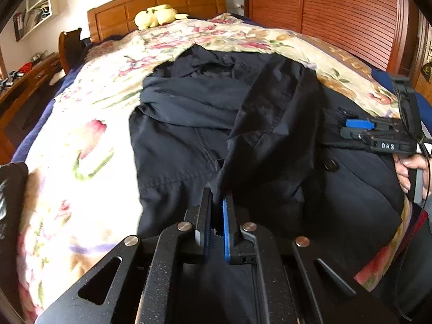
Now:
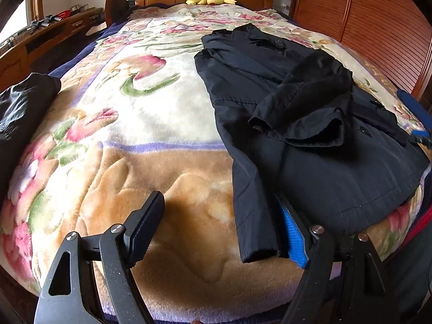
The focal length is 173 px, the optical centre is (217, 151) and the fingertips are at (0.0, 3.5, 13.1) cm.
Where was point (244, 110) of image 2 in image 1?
[165, 200]
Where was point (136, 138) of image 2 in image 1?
[87, 238]
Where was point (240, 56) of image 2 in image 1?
[171, 106]
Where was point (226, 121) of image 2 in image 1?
[143, 227]
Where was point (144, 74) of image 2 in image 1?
[88, 150]
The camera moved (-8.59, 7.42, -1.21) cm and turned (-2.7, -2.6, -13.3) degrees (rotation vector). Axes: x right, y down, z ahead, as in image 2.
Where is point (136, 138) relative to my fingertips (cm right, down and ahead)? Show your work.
Same point in image 1: (87, 238)
Lens distortion: too large to triangulate
Depth by eye ≈ 16.8 cm
Right of the camera ≈ -8.5 cm
Down from the camera ≈ -1.4 cm
From the fingertips = (right, down, depth) - fingertips = (-8.5, -1.4, 16.8) - (0.0, 3.5, 13.1) = (-8.5, -4.9, 3.7) cm
If I closed now, would that point be between the fingertips? no
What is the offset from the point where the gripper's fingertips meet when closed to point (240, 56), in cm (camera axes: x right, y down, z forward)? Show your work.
Same point in image 1: (171, 106)
Lens distortion: too large to triangulate
Depth by eye ≈ 28.2 cm
Right of the camera ≈ 4.3 cm
Down from the camera ≈ -17.6 cm
From the fingertips = (right, down, depth) - fingertips = (4.3, -17.6, 28.2) - (0.0, 3.5, 13.1) = (4.3, -21.1, 15.1) cm
If I closed now, would that point be between the fingertips? no
